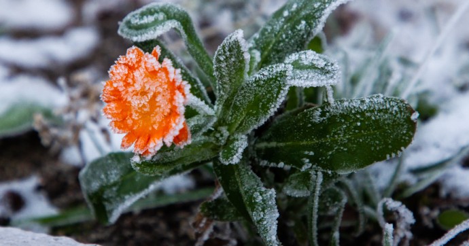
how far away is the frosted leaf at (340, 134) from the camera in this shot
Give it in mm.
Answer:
311mm
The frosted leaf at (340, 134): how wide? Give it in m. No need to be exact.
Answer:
0.03m
